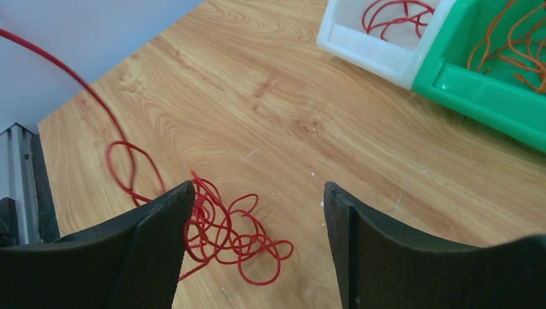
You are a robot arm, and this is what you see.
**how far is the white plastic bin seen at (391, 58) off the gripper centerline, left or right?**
Estimate: 112 millimetres to the right.

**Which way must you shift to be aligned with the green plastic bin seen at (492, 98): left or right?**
Right for the green plastic bin seen at (492, 98).

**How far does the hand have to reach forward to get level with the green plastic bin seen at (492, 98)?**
About 70 millimetres along the axis.

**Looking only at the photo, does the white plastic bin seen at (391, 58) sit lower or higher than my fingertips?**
The white plastic bin seen at (391, 58) is higher in the photo.

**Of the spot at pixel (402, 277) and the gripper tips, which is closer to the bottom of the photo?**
The spot at pixel (402, 277) is closer to the bottom edge than the gripper tips.

